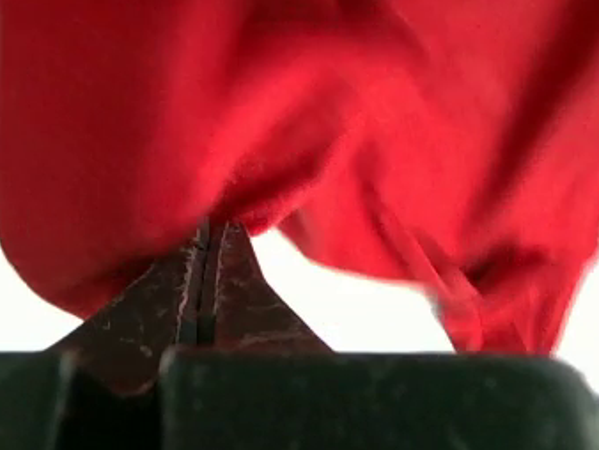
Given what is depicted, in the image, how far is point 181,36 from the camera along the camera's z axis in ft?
0.462

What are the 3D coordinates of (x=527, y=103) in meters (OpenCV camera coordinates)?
(0.091, -0.049, 0.284)

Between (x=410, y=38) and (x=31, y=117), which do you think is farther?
(x=410, y=38)

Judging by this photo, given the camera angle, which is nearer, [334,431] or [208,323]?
[334,431]

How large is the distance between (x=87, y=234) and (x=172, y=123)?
0.099 ft

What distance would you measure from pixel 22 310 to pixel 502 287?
0.873 feet

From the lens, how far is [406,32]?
0.704 feet

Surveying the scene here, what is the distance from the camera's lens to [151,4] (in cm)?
13.5

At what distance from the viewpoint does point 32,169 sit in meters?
0.139

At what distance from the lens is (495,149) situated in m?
0.292

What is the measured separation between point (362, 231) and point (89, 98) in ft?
0.491

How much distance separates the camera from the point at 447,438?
0.034 m

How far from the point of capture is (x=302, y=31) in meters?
0.182

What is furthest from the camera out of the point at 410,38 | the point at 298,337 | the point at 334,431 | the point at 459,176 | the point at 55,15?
the point at 459,176

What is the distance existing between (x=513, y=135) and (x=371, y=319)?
0.408 ft

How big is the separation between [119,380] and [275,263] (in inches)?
8.43

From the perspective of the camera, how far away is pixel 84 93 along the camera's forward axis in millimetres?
134

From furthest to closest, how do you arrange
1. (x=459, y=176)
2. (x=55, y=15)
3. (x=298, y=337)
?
(x=459, y=176)
(x=55, y=15)
(x=298, y=337)

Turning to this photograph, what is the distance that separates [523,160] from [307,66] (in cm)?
15.3

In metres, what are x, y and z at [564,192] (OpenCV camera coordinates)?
(0.125, -0.016, 0.342)

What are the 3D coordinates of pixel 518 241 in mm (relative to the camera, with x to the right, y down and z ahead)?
(106, 8, 352)

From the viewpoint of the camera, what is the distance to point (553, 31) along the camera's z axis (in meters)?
0.267

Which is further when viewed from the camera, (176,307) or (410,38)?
(410,38)
